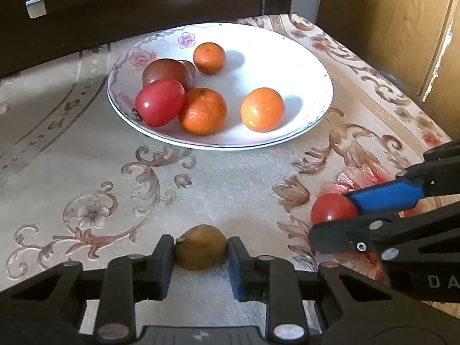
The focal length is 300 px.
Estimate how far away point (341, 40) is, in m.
0.780
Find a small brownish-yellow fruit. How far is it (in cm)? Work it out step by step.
Position in the image: (201, 247)
Opposite edges: (200, 224), (200, 271)
Apparent size = 271 − 224 = 47 px
Actual size ≈ 2.5 cm
Distance = focal length × actual size / apparent size = 300 × 2.5 / 47 = 16.0 cm
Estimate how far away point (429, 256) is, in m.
0.075
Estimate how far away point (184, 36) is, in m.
0.286
